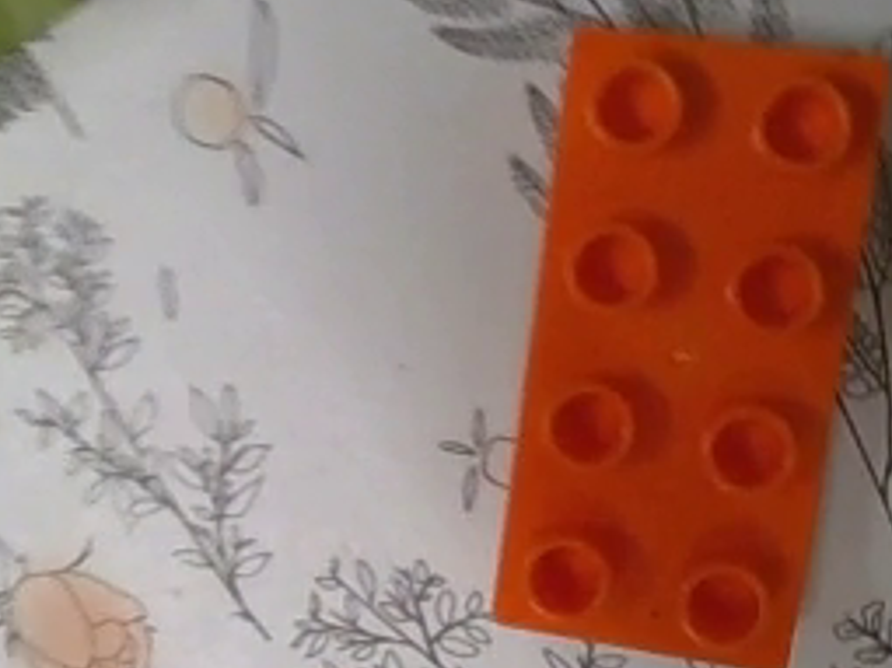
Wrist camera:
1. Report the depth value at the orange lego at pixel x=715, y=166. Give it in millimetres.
136mm
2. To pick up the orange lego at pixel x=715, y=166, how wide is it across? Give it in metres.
0.030m
